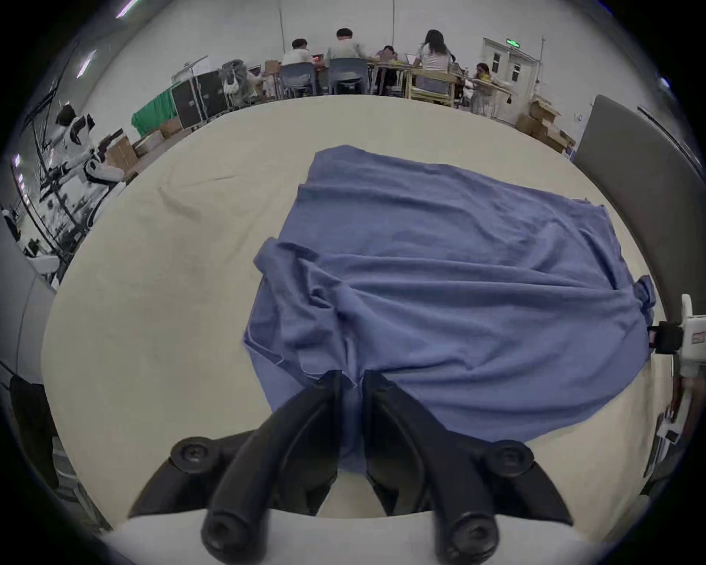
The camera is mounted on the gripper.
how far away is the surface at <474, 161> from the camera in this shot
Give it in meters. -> 0.307 m
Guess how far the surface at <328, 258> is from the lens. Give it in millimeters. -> 192 mm
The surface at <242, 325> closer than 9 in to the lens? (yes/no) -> Yes
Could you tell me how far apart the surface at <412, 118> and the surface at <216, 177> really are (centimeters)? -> 52.3 cm
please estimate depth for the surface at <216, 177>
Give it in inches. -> 11.4 in
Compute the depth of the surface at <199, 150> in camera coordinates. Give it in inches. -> 16.5 in
